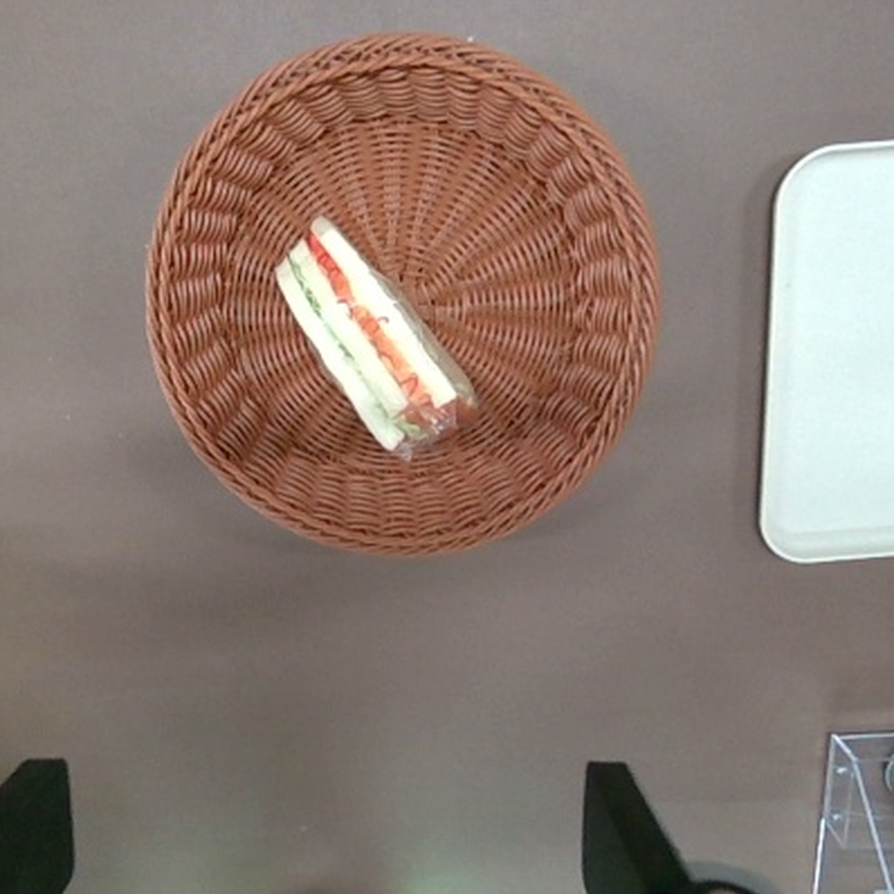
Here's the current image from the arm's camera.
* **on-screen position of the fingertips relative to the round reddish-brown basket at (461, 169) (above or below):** below
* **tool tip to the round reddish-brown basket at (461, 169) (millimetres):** 427
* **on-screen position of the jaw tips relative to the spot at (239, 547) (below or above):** below
